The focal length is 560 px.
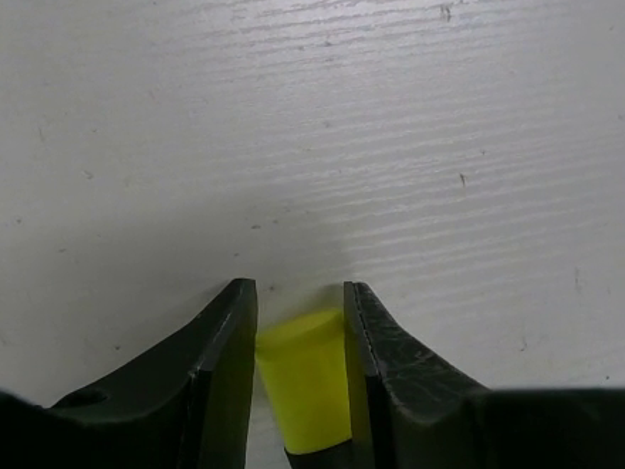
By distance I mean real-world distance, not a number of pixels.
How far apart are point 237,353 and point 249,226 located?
0.155 ft

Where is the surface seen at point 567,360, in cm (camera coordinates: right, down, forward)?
(7.7, 3.8, 16.5)

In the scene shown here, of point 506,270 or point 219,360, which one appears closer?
point 219,360

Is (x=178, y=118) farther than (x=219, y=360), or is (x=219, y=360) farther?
(x=178, y=118)

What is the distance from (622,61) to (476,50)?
43 millimetres

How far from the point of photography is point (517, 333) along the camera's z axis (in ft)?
0.531

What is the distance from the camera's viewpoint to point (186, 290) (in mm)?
151

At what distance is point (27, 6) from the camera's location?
0.136m

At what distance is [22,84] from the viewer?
0.139 meters

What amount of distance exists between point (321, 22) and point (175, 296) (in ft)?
0.269

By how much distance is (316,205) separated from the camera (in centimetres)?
15.0

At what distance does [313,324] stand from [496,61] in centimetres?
8.6

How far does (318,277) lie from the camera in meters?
0.154

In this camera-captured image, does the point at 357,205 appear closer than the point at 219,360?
No

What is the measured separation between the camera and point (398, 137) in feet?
0.490

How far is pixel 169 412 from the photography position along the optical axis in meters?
0.065

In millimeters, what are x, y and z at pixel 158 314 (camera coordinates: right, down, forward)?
(-42, 22, 151)

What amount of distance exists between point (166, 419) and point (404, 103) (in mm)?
110

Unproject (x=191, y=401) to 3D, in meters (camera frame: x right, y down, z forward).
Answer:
(-0.016, 0.022, 0.075)

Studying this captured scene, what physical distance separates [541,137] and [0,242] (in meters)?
0.148

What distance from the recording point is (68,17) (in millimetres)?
137
